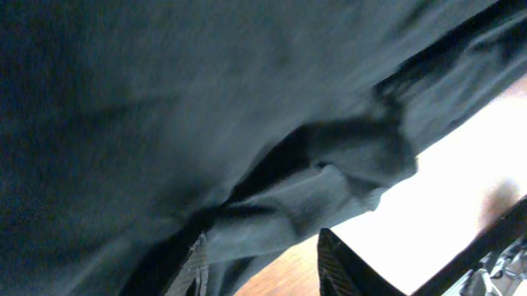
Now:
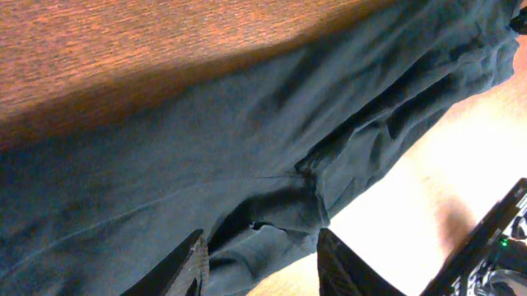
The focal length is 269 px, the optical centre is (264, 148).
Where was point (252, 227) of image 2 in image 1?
[302, 168]
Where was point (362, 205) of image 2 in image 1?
[426, 160]
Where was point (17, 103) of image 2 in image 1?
out of view
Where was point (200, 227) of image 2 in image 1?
[231, 159]
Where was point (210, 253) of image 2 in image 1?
[241, 198]
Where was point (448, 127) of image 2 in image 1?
out of view
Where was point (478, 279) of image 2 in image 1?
[508, 257]
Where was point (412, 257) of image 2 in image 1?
[451, 228]
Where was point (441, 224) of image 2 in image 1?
[490, 196]
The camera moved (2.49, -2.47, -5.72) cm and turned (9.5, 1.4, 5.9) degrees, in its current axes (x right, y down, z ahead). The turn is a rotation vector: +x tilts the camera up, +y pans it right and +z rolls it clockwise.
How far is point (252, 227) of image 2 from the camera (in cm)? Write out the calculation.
Match in image 1: (302, 168)
Lens distortion: small
With the camera's turn undone = (302, 168) rotated by (-9.5, -1.4, -5.9) degrees = (300, 210)
Parallax in x = 300 - 252 = 48 px
Pixels from centre = 300 - 264 = 36 px
Depth = (focal length * move right - pixels from centre * move ahead) / parallax = (269 * 2.49 - 36 * (-5.72)) / 48 = (669.81 - (-205.92)) / 48 = 875.73 / 48 = 18.2 cm
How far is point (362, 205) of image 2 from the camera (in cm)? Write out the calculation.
Match in image 1: (426, 160)
Lens distortion: small
With the camera's turn undone = (426, 160) rotated by (-9.5, -1.4, -5.9) degrees = (422, 188)
Parallax in x = 422 - 362 = 60 px
Pixels from centre = 422 - 264 = 158 px
Depth = (focal length * move right - pixels from centre * move ahead) / parallax = (269 * 2.49 - 158 * (-5.72)) / 60 = (669.81 - (-903.76)) / 60 = 1573.57 / 60 = 26.2 cm
